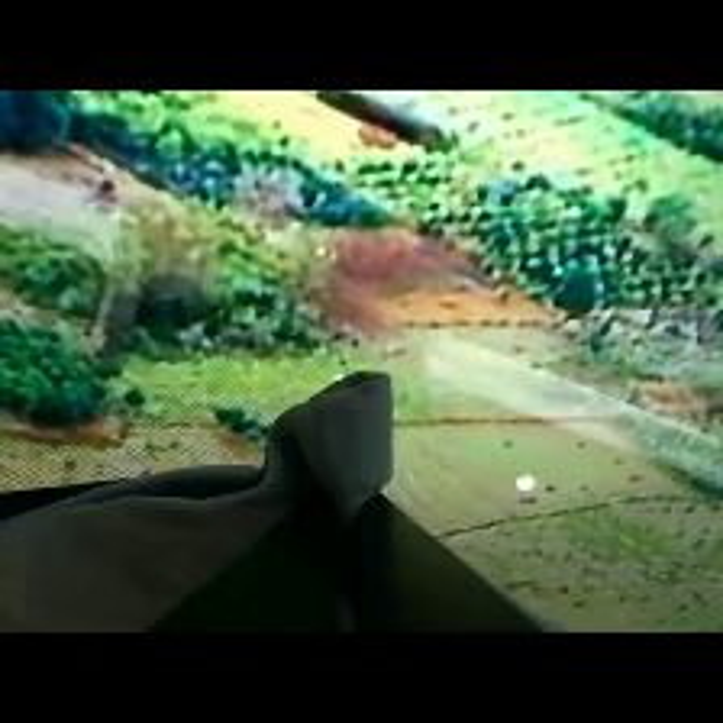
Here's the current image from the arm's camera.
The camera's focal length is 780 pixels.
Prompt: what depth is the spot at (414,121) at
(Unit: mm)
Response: 172 mm

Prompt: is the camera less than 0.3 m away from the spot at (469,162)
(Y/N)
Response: Y

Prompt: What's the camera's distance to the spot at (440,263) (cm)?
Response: 18.9 cm

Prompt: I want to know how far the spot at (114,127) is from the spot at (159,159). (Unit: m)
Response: 0.012 m

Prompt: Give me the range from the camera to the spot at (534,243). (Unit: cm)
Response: 18.6 cm

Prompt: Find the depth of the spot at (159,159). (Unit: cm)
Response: 17.5 cm

